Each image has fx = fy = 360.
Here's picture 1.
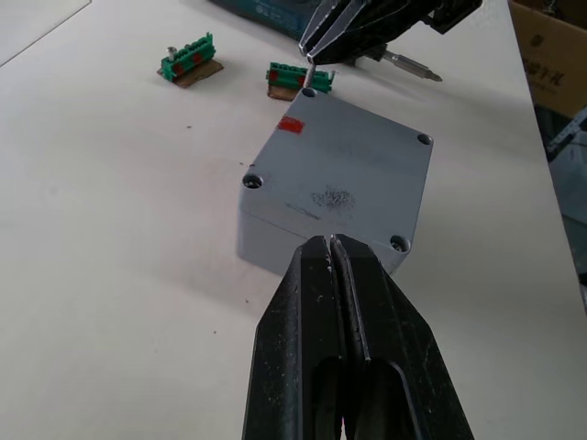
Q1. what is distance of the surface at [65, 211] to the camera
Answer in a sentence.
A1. From the viewpoint of this photo, the surface at [65, 211] is 18.3 cm away.

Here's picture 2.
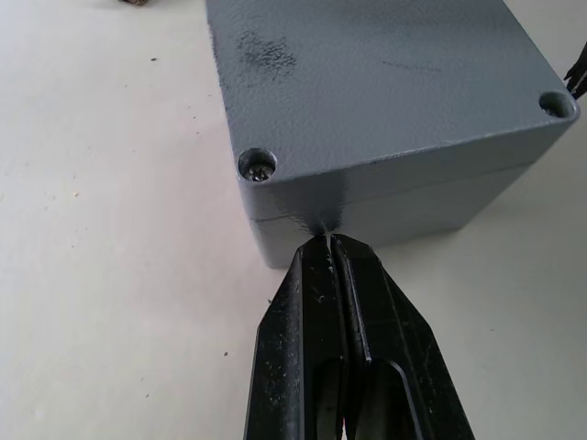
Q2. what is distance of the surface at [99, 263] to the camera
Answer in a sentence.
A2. The estimated depth of the surface at [99, 263] from the camera is 12.5 cm.

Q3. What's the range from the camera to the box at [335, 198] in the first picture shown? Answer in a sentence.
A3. The distance from the camera to the box at [335, 198] in the first picture shown is 14.6 cm.

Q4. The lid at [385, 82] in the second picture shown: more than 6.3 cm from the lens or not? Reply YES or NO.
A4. YES

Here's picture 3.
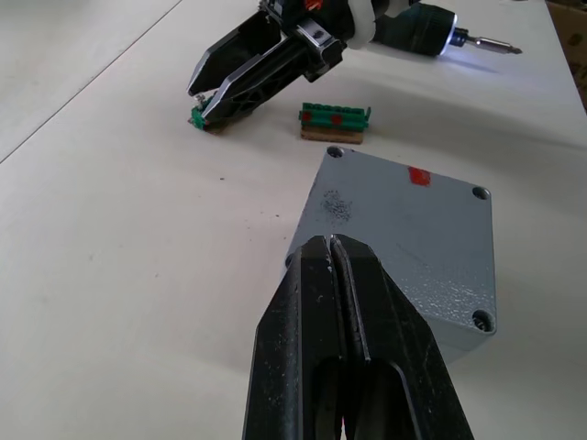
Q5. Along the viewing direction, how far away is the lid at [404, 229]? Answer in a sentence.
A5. Measured from the camera, the lid at [404, 229] is 14.7 cm away.

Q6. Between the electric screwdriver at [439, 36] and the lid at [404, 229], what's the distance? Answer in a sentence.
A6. The distance separating the electric screwdriver at [439, 36] and the lid at [404, 229] is roughly 25.7 cm.

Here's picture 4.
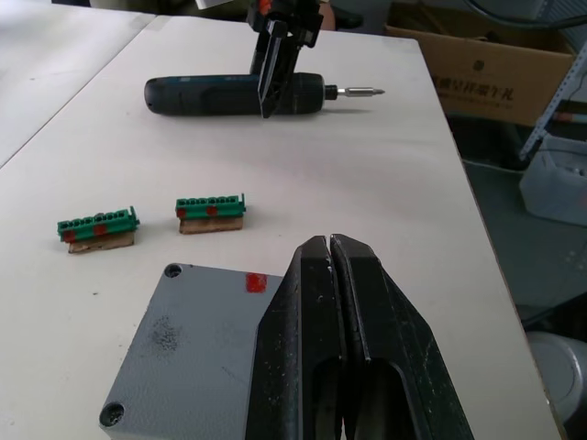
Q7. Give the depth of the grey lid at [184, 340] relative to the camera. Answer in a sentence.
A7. From the lens, the grey lid at [184, 340] is about 14.6 cm away.

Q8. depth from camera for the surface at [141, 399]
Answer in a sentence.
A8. From the lens, the surface at [141, 399] is about 13.0 cm away.

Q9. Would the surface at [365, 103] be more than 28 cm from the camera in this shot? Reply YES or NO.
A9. YES

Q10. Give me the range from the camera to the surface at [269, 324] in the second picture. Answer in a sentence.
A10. The estimated depth of the surface at [269, 324] in the second picture from the camera is 6.5 cm.

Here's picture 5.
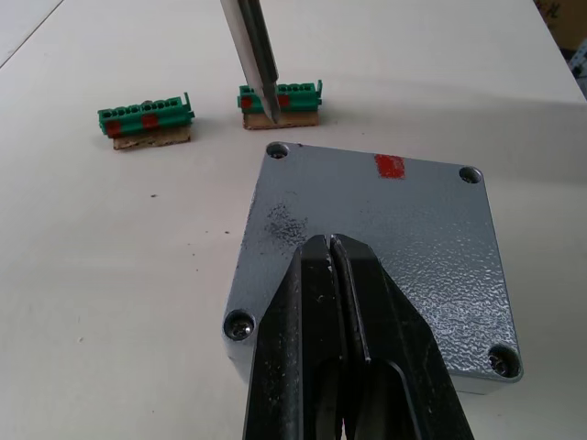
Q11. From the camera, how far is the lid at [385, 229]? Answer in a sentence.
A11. From where the picture was taken, the lid at [385, 229] is about 11.2 cm away.

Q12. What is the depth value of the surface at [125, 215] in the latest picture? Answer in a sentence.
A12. In camera coordinates, the surface at [125, 215] in the latest picture has a depth of 17.6 cm.

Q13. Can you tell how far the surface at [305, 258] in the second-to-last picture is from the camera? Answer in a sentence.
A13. Along the camera's viewing axis, the surface at [305, 258] in the second-to-last picture is 7.7 cm out.

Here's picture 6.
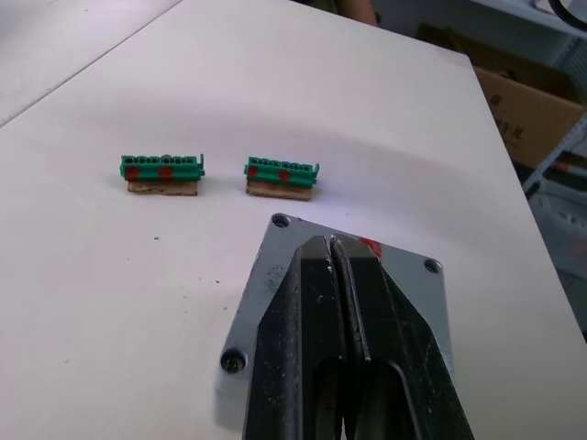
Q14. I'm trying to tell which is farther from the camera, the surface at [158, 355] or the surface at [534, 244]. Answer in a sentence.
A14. In this photo, of the surface at [158, 355] and the surface at [534, 244], the more distant one is the surface at [534, 244].

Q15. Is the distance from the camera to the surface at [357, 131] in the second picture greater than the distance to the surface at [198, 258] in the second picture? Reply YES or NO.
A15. NO

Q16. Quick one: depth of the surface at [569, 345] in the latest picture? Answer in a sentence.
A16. The camera sees the surface at [569, 345] in the latest picture at a depth of 21.4 cm.

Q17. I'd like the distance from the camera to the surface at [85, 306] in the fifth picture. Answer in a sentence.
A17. The range from the camera to the surface at [85, 306] in the fifth picture is 14.9 cm.

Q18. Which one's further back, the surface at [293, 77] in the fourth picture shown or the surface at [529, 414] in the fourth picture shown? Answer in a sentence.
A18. Given the surface at [293, 77] in the fourth picture shown and the surface at [529, 414] in the fourth picture shown, the farther one from the lens is the surface at [293, 77] in the fourth picture shown.

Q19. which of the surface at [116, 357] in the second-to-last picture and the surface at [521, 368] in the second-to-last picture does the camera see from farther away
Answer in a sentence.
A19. Ranking the surface at [116, 357] in the second-to-last picture and the surface at [521, 368] in the second-to-last picture by depth, the farther comes out as the surface at [116, 357] in the second-to-last picture.

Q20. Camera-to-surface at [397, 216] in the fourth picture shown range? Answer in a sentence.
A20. Looking through the camera, the surface at [397, 216] in the fourth picture shown is about 27.9 cm away.

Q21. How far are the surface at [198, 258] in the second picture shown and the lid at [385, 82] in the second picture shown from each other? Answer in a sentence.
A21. A string stretched from the surface at [198, 258] in the second picture shown to the lid at [385, 82] in the second picture shown would measure 8.2 cm.

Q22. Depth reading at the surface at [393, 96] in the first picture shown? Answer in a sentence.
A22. From where the picture was taken, the surface at [393, 96] in the first picture shown is about 29.5 cm away.

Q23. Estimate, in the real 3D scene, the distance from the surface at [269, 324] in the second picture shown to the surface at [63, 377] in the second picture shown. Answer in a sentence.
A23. The surface at [269, 324] in the second picture shown and the surface at [63, 377] in the second picture shown sit about 8.5 cm from each other.

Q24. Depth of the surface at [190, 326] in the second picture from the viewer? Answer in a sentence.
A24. The surface at [190, 326] in the second picture is at a depth of 11.5 cm.

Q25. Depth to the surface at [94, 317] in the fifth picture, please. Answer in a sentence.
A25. The camera sees the surface at [94, 317] in the fifth picture at a depth of 14.7 cm.

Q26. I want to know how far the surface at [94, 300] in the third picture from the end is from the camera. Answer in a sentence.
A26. The surface at [94, 300] in the third picture from the end lies at roughly 21.9 cm from the camera.

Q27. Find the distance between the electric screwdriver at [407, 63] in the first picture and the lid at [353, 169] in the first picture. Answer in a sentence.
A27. The real-world distance between the electric screwdriver at [407, 63] in the first picture and the lid at [353, 169] in the first picture is approximately 20.9 cm.

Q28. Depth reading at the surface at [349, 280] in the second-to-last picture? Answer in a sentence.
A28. The camera's distance to the surface at [349, 280] in the second-to-last picture comes out to 7.5 cm.

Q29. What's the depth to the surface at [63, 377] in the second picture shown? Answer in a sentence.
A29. The surface at [63, 377] in the second picture shown sits 10.9 cm from the camera.

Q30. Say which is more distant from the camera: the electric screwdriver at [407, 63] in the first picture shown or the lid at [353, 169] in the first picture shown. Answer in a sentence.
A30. Of the electric screwdriver at [407, 63] in the first picture shown and the lid at [353, 169] in the first picture shown, the one sitting further away is the electric screwdriver.

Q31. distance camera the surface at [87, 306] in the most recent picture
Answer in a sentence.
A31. Along the camera's viewing axis, the surface at [87, 306] in the most recent picture is 16.7 cm out.

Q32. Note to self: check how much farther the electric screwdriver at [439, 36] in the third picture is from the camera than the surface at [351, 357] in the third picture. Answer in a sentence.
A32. Along the optical axis, the electric screwdriver at [439, 36] in the third picture is offset behind the surface at [351, 357] in the third picture by 26.0 cm.

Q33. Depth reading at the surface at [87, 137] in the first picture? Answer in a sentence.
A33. Relative to the camera, the surface at [87, 137] in the first picture sits at a depth of 21.3 cm.

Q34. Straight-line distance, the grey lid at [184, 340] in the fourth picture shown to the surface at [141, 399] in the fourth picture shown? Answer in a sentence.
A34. Measured in 3D, the distance from the grey lid at [184, 340] in the fourth picture shown to the surface at [141, 399] in the fourth picture shown is 2.5 cm.

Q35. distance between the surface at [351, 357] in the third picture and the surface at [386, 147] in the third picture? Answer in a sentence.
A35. The distance separating the surface at [351, 357] in the third picture and the surface at [386, 147] in the third picture is roughly 22.0 cm.

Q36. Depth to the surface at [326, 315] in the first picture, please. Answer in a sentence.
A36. The range from the camera to the surface at [326, 315] in the first picture is 6.5 cm.

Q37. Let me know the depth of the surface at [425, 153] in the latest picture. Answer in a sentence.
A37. The surface at [425, 153] in the latest picture sits 32.1 cm from the camera.

